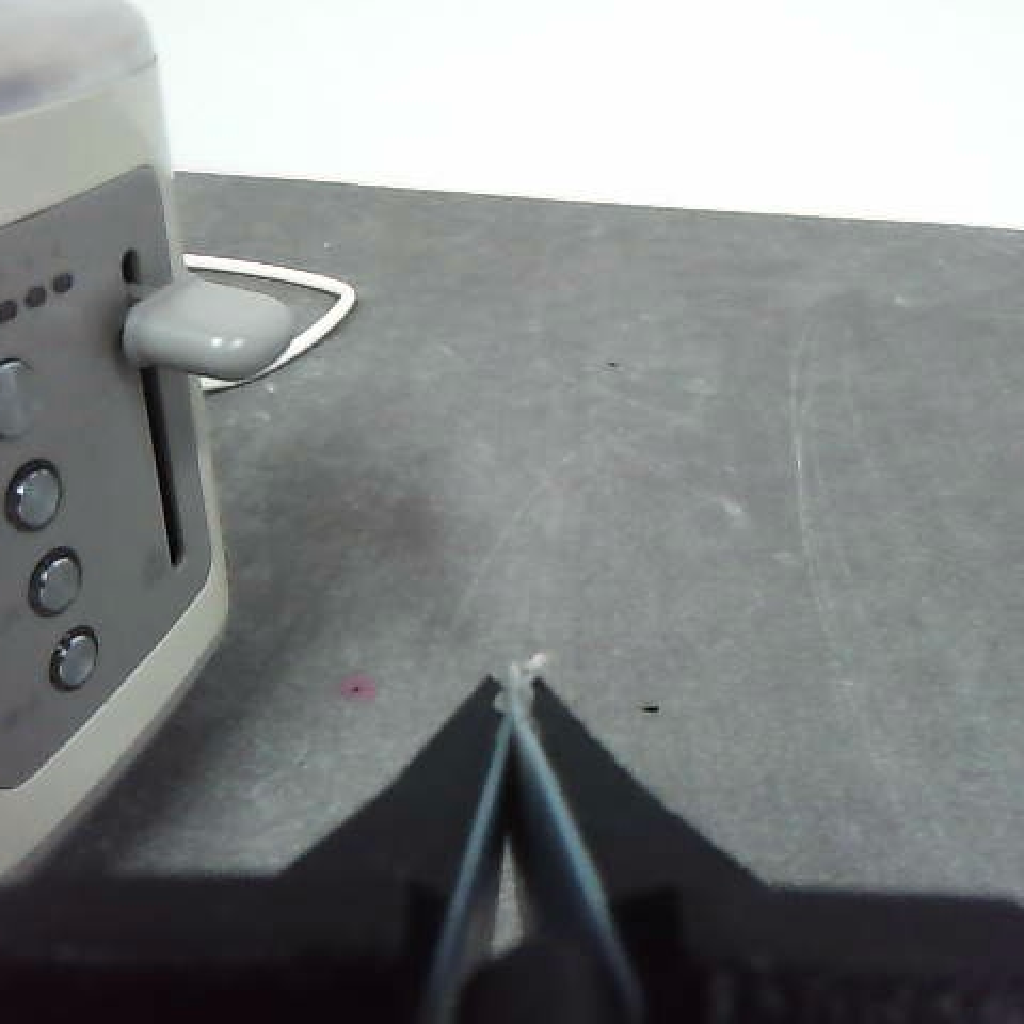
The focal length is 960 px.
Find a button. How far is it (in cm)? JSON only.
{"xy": [7, 404], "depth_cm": 17.1}
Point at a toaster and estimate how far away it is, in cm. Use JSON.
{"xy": [30, 581], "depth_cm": 18.6}
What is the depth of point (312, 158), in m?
0.70
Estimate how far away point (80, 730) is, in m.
0.21
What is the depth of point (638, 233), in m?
0.66
